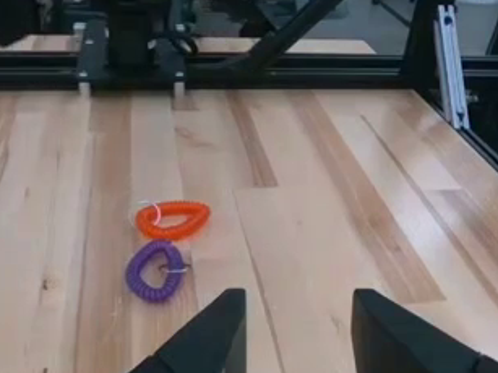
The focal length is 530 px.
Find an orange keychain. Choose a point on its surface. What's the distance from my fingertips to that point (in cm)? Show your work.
Where the fingertips would meet: at (303, 315), depth ≈ 11.0 cm
Orange keychain: at (188, 210), depth ≈ 43.8 cm
Forward = object depth - fingertip depth = 43.8 - 11.0 = 32.8 cm
Right of the fingertips ≈ -6.5 cm
Down from the fingertips ≈ -3.0 cm
Distance = √(forward² + right² + down²) = √(32.8² + (-6.5)² + (-3.0)²) = 33.6 cm
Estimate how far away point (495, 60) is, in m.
0.74
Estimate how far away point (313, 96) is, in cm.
65.6
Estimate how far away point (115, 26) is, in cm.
59.0
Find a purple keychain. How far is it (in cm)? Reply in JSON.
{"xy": [156, 294], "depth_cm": 36.0}
